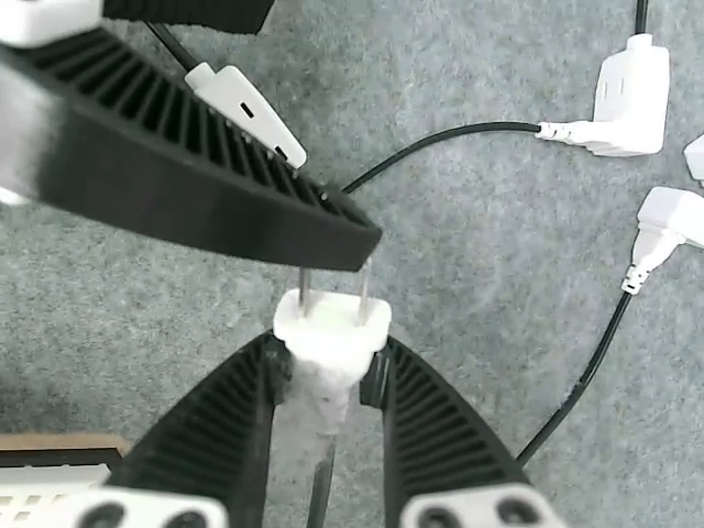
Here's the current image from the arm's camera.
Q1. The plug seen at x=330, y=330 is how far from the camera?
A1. 0.111 metres

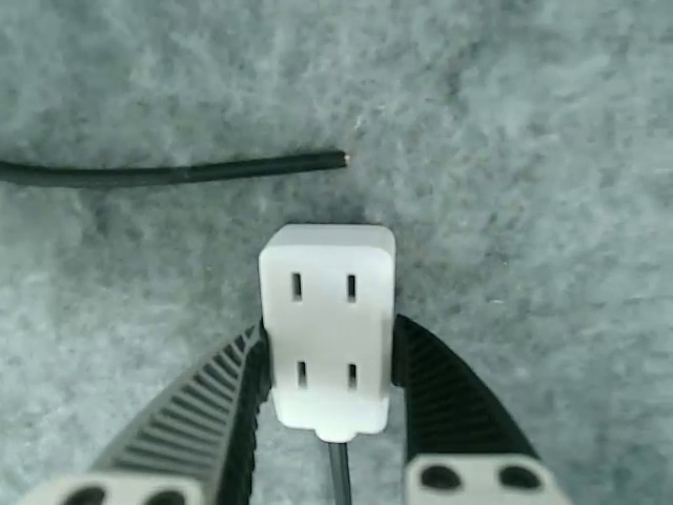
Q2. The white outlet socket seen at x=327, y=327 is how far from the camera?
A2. 0.109 metres

